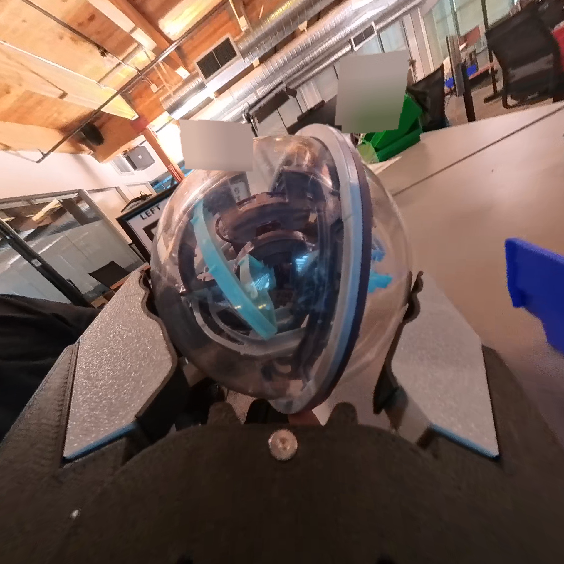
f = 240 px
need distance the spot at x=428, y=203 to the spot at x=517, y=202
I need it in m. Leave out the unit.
0.162
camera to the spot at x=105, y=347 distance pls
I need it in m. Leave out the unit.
0.077
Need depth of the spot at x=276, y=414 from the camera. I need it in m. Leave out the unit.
0.261
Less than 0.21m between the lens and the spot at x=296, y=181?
yes
